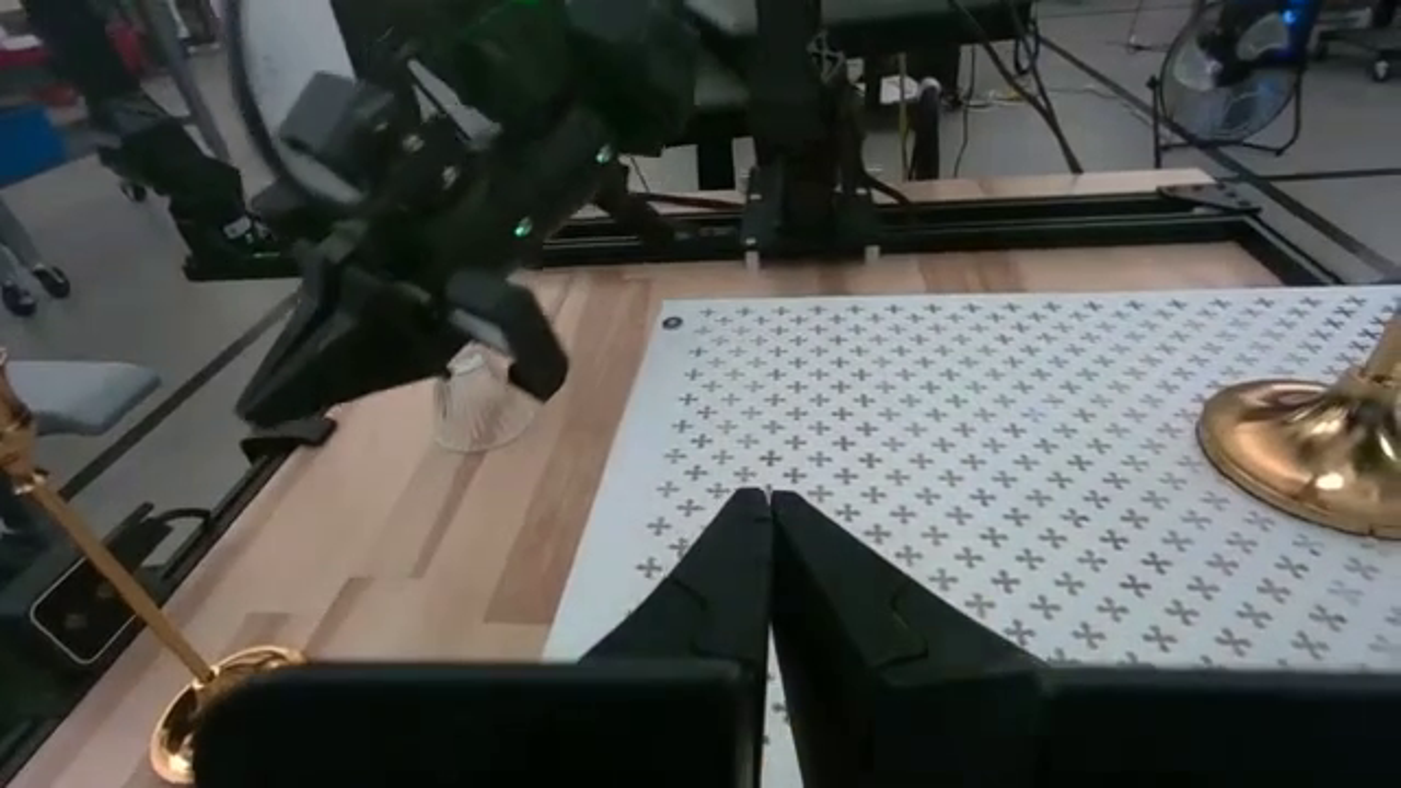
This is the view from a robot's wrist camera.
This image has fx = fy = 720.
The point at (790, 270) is 0.000 metres above the table.
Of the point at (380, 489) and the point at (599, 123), the point at (599, 123) is higher.
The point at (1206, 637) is 0.138 metres above the table.
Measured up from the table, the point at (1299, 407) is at 0.145 metres.
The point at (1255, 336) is 0.137 metres above the table.
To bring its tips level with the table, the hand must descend 0.213 metres.
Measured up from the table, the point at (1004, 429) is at 0.136 metres.
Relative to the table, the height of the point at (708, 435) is 0.137 metres.
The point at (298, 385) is 0.133 metres above the table.
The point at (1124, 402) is 0.136 metres above the table.
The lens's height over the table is 0.295 metres.
